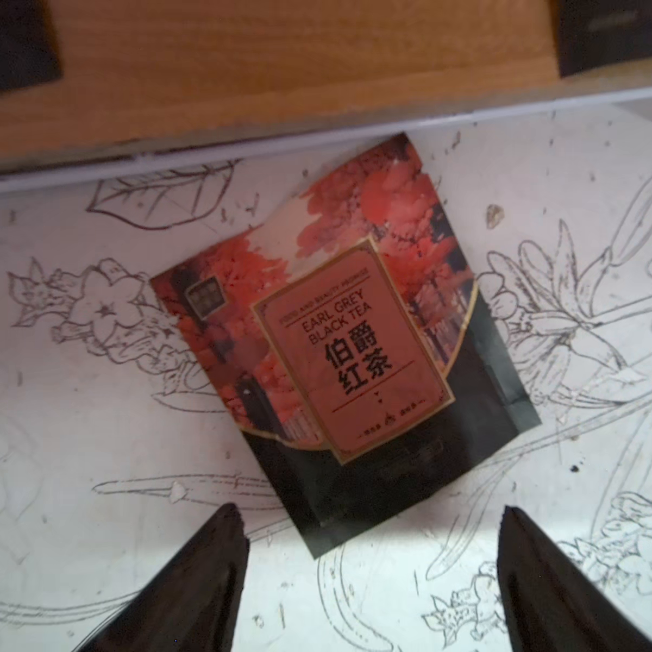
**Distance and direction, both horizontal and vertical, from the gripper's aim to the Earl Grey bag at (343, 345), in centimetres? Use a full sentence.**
For the TCP to aim directly at the Earl Grey bag, the required in-plane correction is 0.9 cm left and 3.6 cm up.

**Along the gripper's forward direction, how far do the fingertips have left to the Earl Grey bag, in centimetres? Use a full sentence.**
The forward offset of the Earl Grey bag from the gripper's fingertips along the gripper's pointing direction is 2.6 cm.

